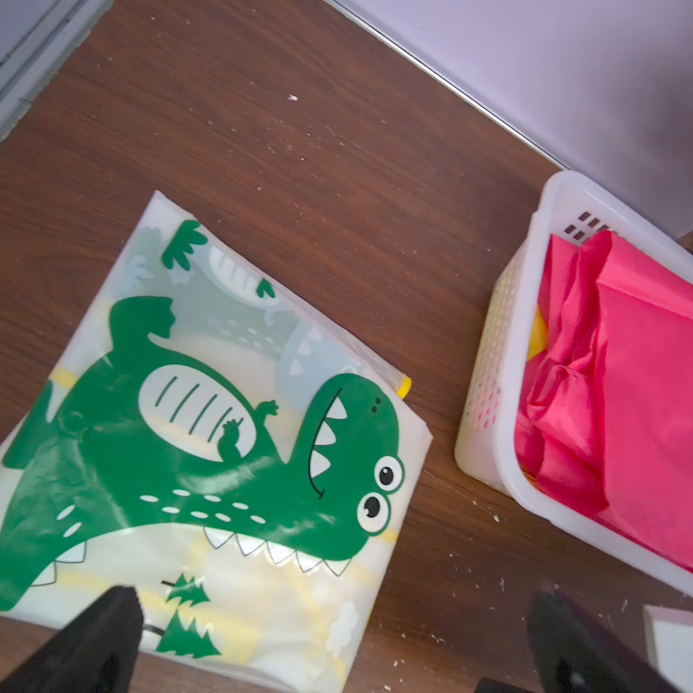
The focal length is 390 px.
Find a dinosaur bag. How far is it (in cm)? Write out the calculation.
Position in the image: (207, 468)
Opposite edges: (39, 397), (398, 529)
Apparent size = √((398 - 39)² + (529 - 397)²) = 382 px
Real size ≈ 22.5 cm
Depth = focal length · real size / apparent size = 390 · 22.5 / 382 = 23.0 cm
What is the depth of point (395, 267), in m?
0.374
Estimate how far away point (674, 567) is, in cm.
25.6
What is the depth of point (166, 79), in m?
0.344
